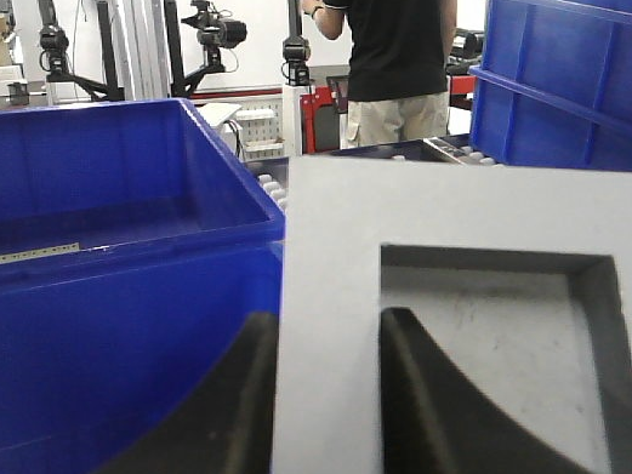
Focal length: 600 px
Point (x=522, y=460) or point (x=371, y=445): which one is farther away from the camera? point (x=371, y=445)
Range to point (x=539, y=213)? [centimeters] 13.0 centimeters
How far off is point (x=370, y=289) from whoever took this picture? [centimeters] 12.3 centimeters
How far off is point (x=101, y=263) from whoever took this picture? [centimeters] 51.5 centimeters
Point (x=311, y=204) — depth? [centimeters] 12.9 centimeters
